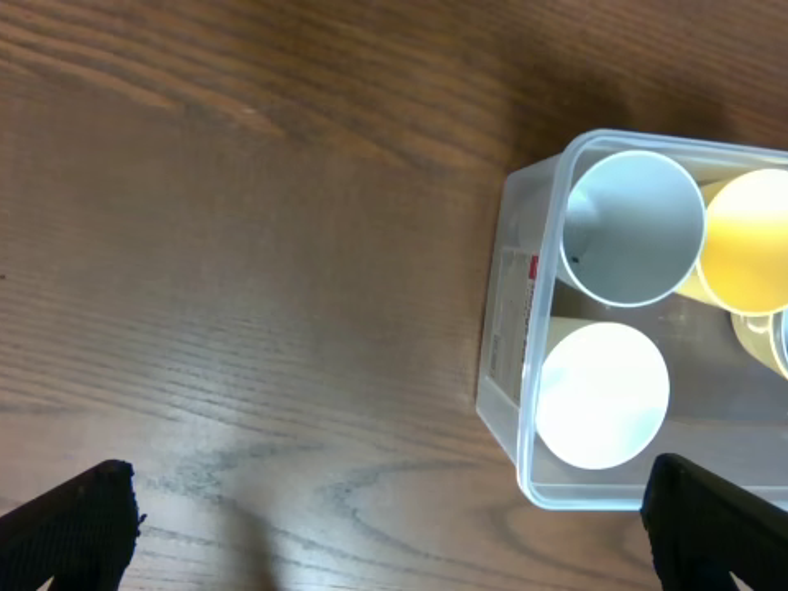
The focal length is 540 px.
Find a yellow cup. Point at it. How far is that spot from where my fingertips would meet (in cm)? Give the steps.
Where the fingertips would meet: pixel (375, 485), depth ≈ 9.5 cm
Yellow cup: pixel (764, 255), depth ≈ 29.8 cm
Ahead = object depth - fingertip depth = 29.8 - 9.5 = 20.3 cm
Right of the fingertips ≈ 21.7 cm
Down from the fingertips ≈ -5.7 cm
Distance = sqrt(ahead^2 + right^2 + down^2) = sqrt(20.3^2 + 21.7^2 + (-5.7)^2) = 30.3 cm
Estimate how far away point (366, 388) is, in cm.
34.2
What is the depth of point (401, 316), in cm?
33.9
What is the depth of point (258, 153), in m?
0.31
